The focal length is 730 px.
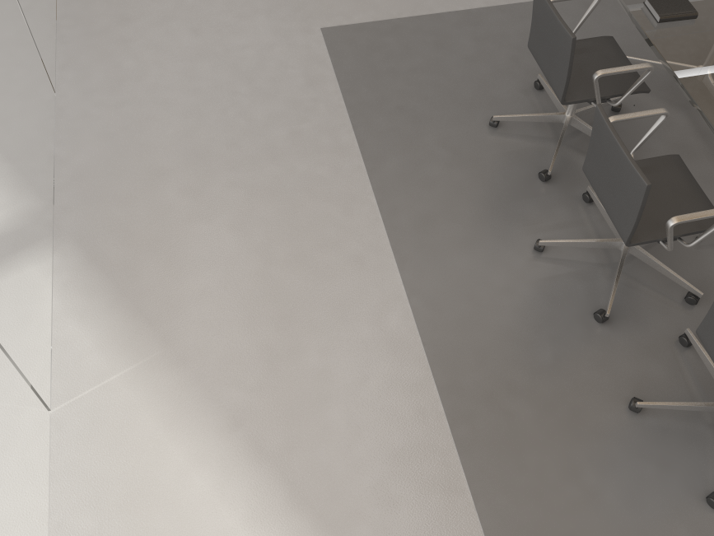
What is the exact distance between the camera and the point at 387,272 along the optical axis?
10.8ft

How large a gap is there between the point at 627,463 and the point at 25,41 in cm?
324

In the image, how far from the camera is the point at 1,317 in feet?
8.13

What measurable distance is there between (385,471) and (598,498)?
79 centimetres

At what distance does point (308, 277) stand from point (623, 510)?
1563 millimetres

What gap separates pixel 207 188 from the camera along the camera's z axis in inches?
140

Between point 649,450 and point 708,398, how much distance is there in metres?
0.37

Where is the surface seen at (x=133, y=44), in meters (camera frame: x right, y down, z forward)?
(-1.29, -1.29, 4.16)

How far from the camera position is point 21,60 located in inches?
130

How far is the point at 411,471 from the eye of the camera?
277 centimetres

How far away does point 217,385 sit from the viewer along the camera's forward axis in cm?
295

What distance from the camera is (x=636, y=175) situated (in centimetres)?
261

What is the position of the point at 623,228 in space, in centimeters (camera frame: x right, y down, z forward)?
(103, -15, 284)

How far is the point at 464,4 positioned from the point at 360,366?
2.56 m

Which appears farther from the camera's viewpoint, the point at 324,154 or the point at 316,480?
the point at 324,154

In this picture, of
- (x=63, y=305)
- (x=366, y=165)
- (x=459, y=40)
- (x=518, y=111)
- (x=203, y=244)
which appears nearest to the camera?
(x=63, y=305)

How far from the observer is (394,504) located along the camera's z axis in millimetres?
2701

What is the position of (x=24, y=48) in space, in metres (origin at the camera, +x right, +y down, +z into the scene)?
(-1.56, -1.03, 3.39)

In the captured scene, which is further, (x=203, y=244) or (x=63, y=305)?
(x=203, y=244)

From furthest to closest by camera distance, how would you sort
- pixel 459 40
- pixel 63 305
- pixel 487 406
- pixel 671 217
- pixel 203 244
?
pixel 459 40, pixel 203 244, pixel 63 305, pixel 487 406, pixel 671 217

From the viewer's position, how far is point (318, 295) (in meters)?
3.21

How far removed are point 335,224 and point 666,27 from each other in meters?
1.71

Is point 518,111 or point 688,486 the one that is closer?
point 688,486
